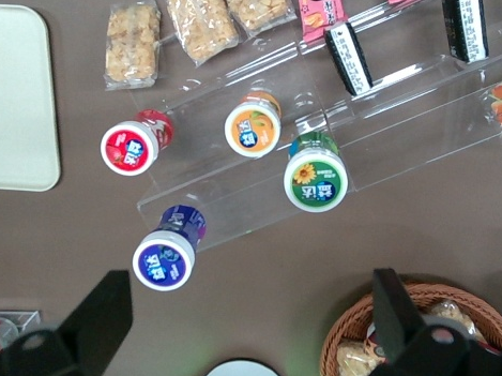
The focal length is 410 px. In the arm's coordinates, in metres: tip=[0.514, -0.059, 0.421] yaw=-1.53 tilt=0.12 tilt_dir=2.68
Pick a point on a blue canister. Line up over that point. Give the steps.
Blue canister: pixel (164, 256)
Going straight down, the gripper lands at: (294, 97)
Error right in the image ≈ -0.114 m
Error up in the image ≈ -0.110 m
Image right, in the arm's axes = (cos(yaw), sin(yaw)) = (cos(-1.53), sin(-1.53)) = (0.041, -0.999)
Image up, in the arm's axes = (-sin(yaw), cos(yaw)) = (0.999, 0.041)
Move = error right × image right + error up × image up = -0.114 × (0.041, -0.999) + (-0.110) × (0.999, 0.041) = (-0.115, 0.109) m
Goal = tip + move = (0.514, -0.059) + (-0.115, 0.109) = (0.399, 0.050) m
Distance to move = √((-0.115)² + 0.109²) = 0.158 m
Lined up before moving (within 0.02 m)? 0.158 ≥ 0.02, so no
